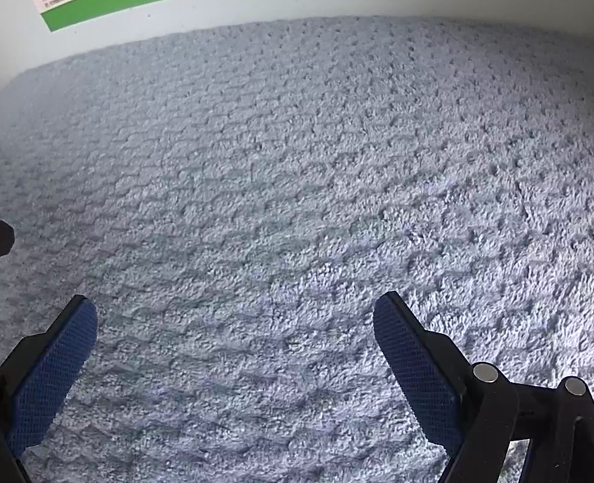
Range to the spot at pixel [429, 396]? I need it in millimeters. Roughly 83 mm.
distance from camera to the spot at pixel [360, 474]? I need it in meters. The camera is 0.169 m from the spot at pixel [360, 474].
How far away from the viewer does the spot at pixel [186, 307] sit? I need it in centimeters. Looks like 23.8 cm.
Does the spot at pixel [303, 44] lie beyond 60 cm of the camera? No
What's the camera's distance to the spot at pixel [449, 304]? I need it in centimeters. 21.3 cm, roughly.
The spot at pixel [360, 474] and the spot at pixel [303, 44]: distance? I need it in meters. Roughly 0.438 m in a straight line.
